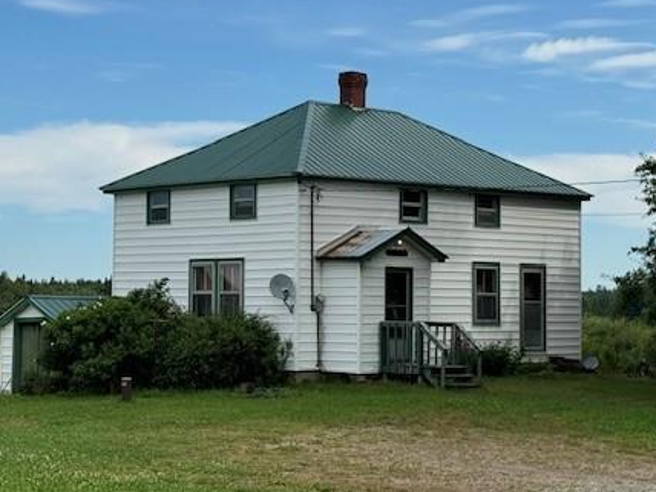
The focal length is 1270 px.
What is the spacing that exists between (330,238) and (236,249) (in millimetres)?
2324

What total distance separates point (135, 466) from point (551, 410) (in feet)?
31.8

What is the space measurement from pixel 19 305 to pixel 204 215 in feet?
15.7

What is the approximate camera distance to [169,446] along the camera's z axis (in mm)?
16035

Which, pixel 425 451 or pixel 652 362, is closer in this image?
pixel 425 451

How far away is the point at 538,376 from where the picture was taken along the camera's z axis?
30.5 m

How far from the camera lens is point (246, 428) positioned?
61.1ft

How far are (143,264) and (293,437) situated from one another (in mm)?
14445

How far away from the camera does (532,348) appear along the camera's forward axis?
105 feet

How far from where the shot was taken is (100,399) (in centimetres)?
2462

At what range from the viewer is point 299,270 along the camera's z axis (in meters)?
27.7

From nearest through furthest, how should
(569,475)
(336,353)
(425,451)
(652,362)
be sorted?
(569,475) → (425,451) → (336,353) → (652,362)

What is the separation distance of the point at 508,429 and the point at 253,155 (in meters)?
13.0

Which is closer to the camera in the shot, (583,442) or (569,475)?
(569,475)

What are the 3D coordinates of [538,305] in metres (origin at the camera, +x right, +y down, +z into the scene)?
(5.41, 1.54, 32.34)

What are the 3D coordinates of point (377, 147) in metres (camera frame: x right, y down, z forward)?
(1.22, -2.39, 30.80)

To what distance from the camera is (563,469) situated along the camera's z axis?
14.2 m

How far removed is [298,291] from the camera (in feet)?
90.9

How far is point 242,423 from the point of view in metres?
19.3

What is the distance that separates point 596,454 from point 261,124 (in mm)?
18110

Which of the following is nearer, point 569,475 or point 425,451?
point 569,475

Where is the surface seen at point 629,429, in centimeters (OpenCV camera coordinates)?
(436, 267, 1826)

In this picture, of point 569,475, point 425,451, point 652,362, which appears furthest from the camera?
point 652,362
